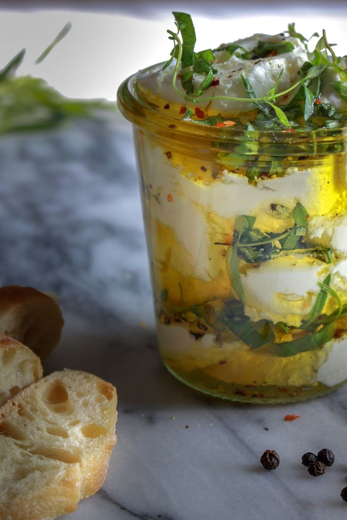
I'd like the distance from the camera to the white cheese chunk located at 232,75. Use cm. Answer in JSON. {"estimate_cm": 31.3}
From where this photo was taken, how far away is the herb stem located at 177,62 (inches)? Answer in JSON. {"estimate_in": 12.3}
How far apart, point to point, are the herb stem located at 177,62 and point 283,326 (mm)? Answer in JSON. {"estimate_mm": 85}
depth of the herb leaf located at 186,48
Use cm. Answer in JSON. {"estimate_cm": 31.9}
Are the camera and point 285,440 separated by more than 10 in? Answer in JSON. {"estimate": true}
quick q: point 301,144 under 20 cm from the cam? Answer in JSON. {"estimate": false}
